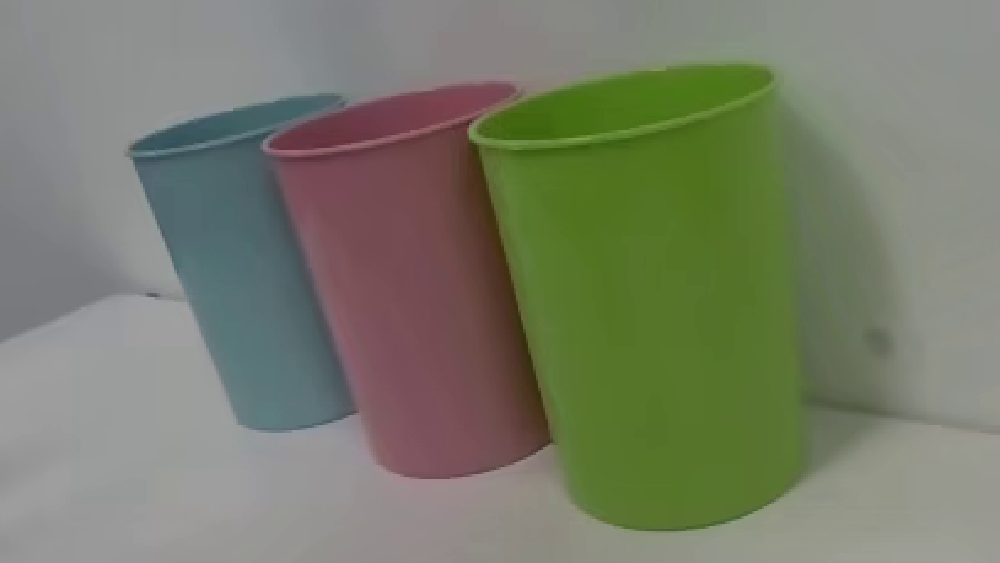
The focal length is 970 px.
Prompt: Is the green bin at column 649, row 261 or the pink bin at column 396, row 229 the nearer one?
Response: the green bin

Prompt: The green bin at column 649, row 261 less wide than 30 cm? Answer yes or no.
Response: yes

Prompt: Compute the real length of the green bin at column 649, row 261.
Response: 26.4 cm

